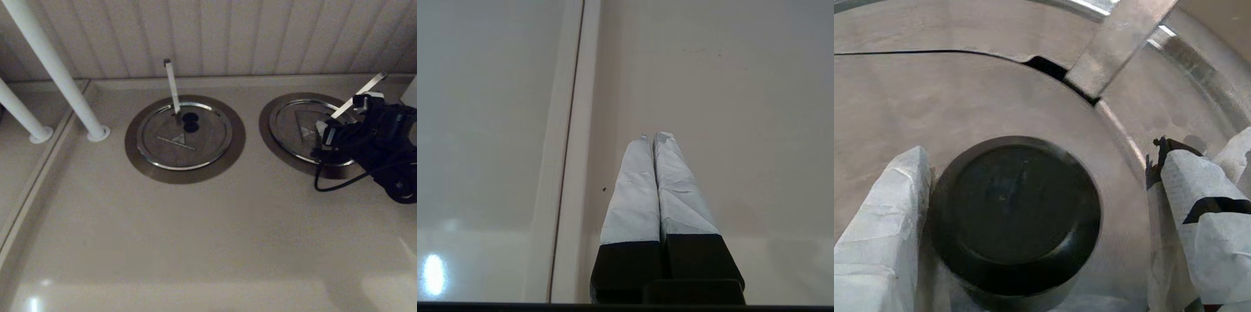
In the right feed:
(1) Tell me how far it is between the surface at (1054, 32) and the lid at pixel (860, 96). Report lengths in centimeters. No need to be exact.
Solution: 8 cm.
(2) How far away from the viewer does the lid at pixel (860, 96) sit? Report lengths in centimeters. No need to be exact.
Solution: 15 cm.
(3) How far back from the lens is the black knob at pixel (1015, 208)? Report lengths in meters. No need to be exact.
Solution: 0.10 m.
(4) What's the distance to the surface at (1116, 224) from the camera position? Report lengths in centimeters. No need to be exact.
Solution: 12 cm.
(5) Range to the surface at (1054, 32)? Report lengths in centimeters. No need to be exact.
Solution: 17 cm.
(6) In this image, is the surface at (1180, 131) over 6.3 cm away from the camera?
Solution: Yes.
